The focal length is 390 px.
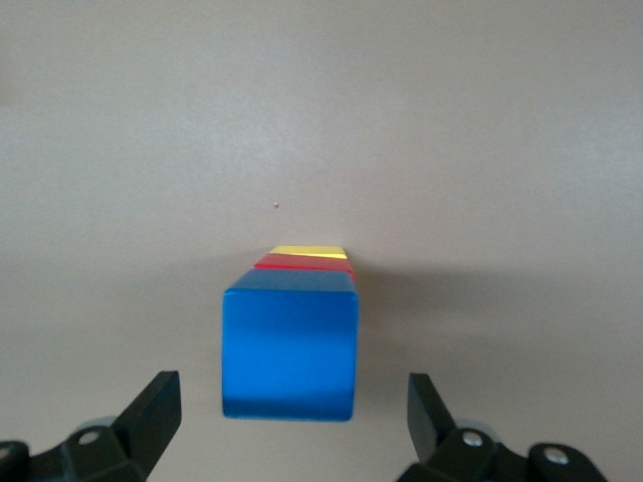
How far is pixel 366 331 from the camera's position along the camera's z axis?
0.290m

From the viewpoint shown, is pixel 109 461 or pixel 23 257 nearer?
pixel 109 461

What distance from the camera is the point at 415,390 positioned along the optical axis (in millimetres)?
134

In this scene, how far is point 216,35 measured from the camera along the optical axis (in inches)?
10.65

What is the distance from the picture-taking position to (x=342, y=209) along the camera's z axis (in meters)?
0.282

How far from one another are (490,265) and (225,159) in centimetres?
20.8

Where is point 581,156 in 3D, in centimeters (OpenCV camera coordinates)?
(18.6, -6.3, 27.9)

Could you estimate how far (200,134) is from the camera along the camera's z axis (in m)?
0.277

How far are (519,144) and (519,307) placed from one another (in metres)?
0.120

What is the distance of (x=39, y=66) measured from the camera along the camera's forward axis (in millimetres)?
272

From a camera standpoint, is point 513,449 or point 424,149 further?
point 513,449

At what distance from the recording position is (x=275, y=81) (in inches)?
10.77

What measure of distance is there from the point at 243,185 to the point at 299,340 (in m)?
0.171

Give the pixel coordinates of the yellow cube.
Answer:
(307, 251)

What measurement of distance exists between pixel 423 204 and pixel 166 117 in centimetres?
19.4

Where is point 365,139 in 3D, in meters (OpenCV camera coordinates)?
(0.029, -0.074, 0.278)

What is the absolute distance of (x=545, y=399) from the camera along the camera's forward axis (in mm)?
295

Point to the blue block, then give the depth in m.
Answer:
(289,346), 0.136 m
